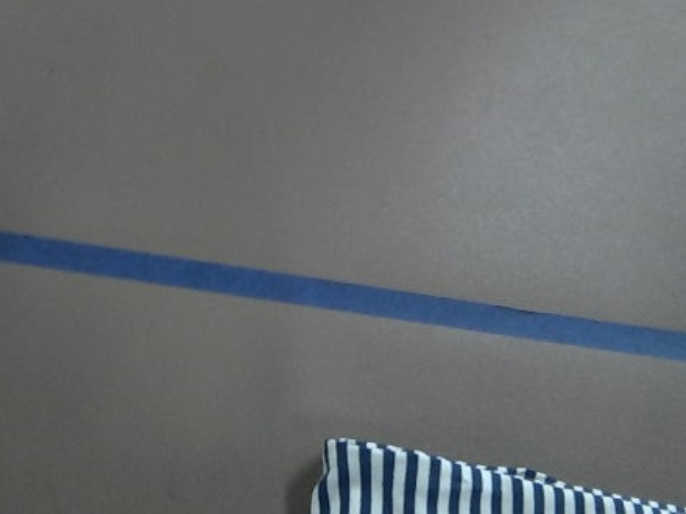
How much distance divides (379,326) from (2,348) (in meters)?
0.117

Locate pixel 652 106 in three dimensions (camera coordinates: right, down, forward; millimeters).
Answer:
(117, -57, 282)

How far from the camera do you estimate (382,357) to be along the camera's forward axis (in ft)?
0.754

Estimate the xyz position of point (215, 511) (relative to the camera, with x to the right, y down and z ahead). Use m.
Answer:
(-0.037, 0.074, 0.206)

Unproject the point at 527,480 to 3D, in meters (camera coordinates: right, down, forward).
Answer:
(0.054, 0.066, 0.214)

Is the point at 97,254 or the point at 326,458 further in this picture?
the point at 97,254

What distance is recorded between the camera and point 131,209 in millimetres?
236

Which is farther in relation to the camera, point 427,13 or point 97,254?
point 427,13

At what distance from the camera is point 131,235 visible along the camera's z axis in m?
0.233

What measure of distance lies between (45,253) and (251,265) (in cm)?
6.5

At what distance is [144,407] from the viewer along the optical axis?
0.214m

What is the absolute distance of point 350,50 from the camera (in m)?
0.271

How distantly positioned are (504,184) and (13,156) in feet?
0.552

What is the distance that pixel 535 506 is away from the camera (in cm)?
21.0

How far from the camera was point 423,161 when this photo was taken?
0.259 m

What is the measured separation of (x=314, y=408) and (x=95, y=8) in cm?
16.5

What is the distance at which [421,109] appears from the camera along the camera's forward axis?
26.6 cm

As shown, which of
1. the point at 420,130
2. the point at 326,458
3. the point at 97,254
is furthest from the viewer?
the point at 420,130

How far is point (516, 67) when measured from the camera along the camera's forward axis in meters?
0.279

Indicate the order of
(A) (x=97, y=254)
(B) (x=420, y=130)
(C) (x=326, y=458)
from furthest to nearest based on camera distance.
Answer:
(B) (x=420, y=130)
(A) (x=97, y=254)
(C) (x=326, y=458)

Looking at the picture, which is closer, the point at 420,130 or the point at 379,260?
the point at 379,260

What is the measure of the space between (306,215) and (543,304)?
0.277 ft

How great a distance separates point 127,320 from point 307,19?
0.132 m
